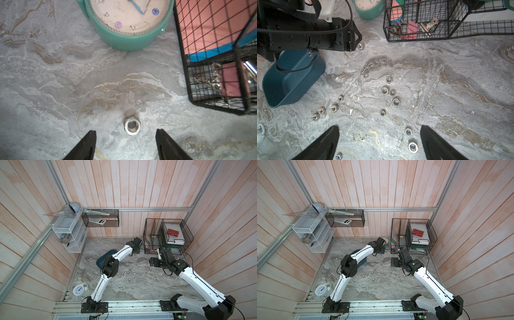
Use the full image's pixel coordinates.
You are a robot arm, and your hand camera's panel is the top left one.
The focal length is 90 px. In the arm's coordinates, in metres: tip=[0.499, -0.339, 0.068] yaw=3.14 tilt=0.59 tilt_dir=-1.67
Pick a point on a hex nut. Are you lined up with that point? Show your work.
Hex nut: pixel (132, 126)
Spot straight below the gripper: (124, 119)
Gap right in the image ≈ 0.013 m
Gap up in the image ≈ -0.010 m
Image right, in the arm's axes = (cos(yaw), sin(yaw)) = (cos(3.14), sin(3.14)) = (-1.000, 0.002)
Image up, in the arm's axes = (-sin(yaw), cos(yaw)) = (-0.002, -1.000)
Move = gap right * image right + gap up * image up = 0.013 * (-1.000, 0.002) + (-0.010) * (-0.002, -1.000) = (-0.013, 0.010) m
Goal = tip + move = (0.499, -0.339) + (-0.013, 0.010) = (0.486, -0.329) m
Distance to move = sqrt((-0.013)^2 + 0.010^2) = 0.016 m
Lined up (within 0.02 m)? 0.016 < 0.02, so yes
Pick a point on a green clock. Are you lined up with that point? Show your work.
Green clock: pixel (125, 40)
Spot straight below the gripper: (124, 119)
Gap right in the image ≈ 0.001 m
Gap up in the image ≈ 0.106 m
Image right, in the arm's axes = (cos(yaw), sin(yaw)) = (cos(3.14), sin(3.14)) = (-1.000, 0.002)
Image up, in the arm's axes = (-sin(yaw), cos(yaw)) = (-0.002, -1.000)
Move = gap right * image right + gap up * image up = 0.001 * (-1.000, 0.002) + 0.106 * (-0.002, -1.000) = (-0.001, -0.106) m
Goal = tip + move = (0.499, -0.339) + (-0.001, -0.106) = (0.498, -0.445) m
Distance to move = sqrt((-0.001)^2 + (-0.106)^2) = 0.106 m
Lined up (within 0.02 m)? 0.106 >= 0.02, so no
